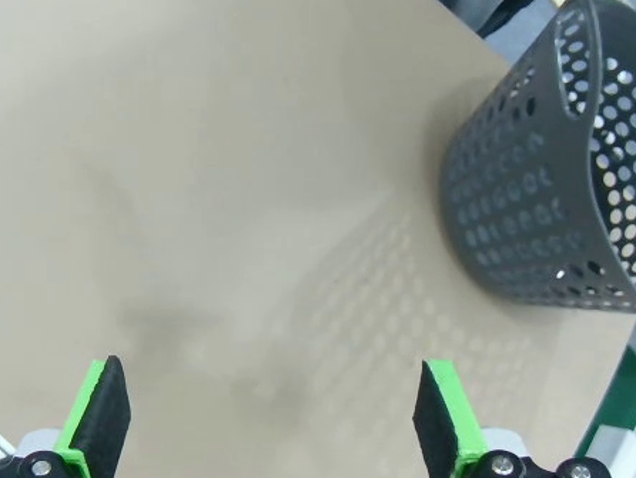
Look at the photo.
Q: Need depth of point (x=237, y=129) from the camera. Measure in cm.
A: 42.9
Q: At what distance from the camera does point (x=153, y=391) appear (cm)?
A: 37.5
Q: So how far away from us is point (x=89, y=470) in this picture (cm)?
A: 8.9
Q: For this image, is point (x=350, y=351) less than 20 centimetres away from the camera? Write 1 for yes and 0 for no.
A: 0
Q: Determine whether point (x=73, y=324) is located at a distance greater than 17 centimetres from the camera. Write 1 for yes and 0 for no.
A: 1
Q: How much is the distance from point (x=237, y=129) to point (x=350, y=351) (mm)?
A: 210
